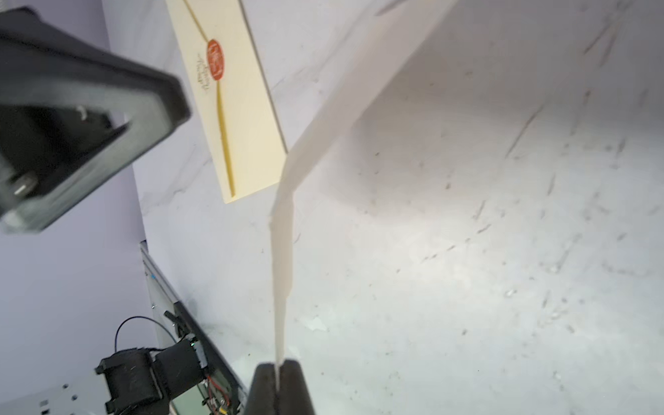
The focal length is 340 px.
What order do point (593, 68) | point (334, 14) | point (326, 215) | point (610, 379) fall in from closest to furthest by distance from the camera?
point (593, 68)
point (610, 379)
point (334, 14)
point (326, 215)

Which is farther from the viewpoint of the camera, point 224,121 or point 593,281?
point 224,121

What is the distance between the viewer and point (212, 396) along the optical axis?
0.506 metres

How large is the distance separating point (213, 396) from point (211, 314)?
0.148m

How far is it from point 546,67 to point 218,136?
9.62 inches

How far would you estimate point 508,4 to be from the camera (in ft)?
0.412

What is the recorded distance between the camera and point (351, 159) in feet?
0.636

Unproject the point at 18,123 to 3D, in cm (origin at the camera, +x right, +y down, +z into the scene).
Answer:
(-11.1, -2.8, 10.1)

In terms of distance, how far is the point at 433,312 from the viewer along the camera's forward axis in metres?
0.184

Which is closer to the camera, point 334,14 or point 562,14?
point 562,14

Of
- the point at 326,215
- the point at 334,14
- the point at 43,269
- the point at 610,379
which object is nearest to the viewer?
the point at 610,379

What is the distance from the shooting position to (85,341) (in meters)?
0.664

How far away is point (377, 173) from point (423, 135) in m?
0.032

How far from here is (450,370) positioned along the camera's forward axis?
187mm

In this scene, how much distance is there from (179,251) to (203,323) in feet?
0.345

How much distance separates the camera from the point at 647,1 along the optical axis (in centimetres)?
10.5

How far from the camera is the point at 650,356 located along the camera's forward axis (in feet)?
0.425

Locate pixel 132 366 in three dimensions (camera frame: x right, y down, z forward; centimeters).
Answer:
(-26.5, 19.7, 41.6)

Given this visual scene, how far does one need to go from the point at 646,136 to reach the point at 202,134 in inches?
12.06

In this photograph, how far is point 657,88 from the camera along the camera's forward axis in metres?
0.110

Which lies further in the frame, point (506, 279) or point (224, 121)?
point (224, 121)

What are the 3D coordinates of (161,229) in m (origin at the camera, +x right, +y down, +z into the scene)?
(-0.285, 0.034, 0.523)
